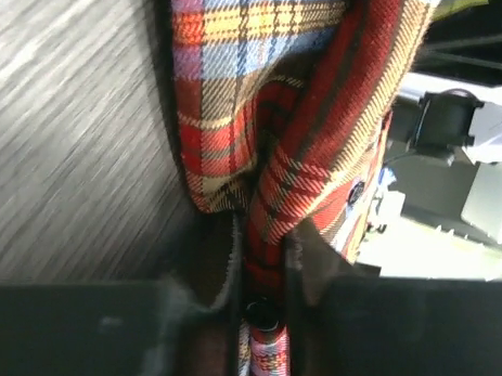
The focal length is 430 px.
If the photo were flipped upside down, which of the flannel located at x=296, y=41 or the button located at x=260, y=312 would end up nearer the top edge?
The button

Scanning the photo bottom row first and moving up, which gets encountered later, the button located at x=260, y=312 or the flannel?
The flannel

